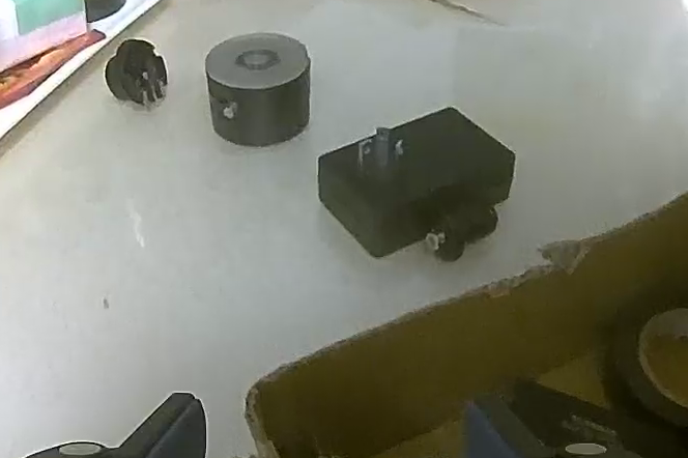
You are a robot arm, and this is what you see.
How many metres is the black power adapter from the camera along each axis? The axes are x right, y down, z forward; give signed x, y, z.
(0.038, -0.026, 0.358)
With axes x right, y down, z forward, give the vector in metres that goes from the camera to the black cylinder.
(-0.039, -0.077, 0.399)
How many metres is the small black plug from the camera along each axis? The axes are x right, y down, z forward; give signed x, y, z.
(-0.117, -0.096, 0.437)
